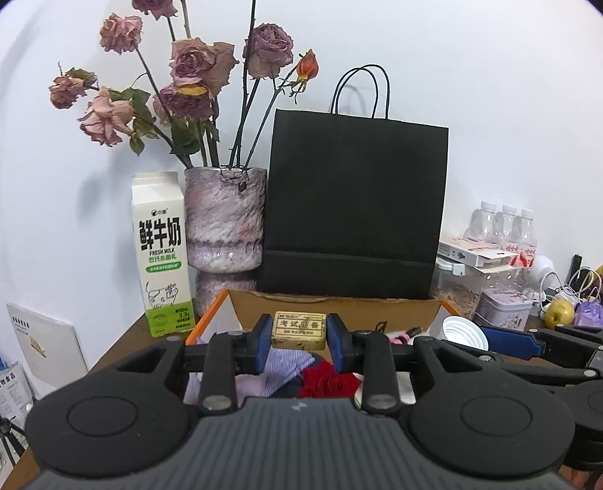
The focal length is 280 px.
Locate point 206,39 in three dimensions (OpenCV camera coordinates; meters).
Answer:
(-0.178, -0.400, 0.398)

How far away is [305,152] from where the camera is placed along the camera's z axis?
1.188 ft

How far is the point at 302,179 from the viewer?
0.370 m

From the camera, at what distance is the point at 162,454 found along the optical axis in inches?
1.52

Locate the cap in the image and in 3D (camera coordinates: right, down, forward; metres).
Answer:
(462, 334), at (0.110, 0.056, 0.163)

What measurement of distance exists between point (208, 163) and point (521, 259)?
60.6cm

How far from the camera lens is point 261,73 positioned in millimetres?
274

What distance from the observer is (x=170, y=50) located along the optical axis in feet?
1.315

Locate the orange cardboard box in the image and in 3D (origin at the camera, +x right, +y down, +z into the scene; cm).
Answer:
(339, 303), at (5.5, 7.3, 38.4)

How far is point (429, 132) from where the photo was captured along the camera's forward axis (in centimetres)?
33.5

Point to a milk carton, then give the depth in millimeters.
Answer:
(160, 253), 342 millimeters

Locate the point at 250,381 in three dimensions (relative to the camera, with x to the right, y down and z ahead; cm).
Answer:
(-4.2, 10.9, 21.6)

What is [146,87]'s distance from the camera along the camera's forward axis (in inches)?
16.54

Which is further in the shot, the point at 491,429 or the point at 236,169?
the point at 236,169

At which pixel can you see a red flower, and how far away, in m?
(326,381), 0.236 m

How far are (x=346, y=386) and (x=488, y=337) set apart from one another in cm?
13.3

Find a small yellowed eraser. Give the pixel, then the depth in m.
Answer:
(299, 329), 0.146 m

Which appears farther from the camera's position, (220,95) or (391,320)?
(220,95)

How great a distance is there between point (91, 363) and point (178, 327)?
524 mm

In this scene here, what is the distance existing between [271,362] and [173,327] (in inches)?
6.96

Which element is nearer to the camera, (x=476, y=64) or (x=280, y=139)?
(x=280, y=139)

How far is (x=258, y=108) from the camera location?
437 mm

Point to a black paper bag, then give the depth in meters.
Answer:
(354, 211), 0.376 meters
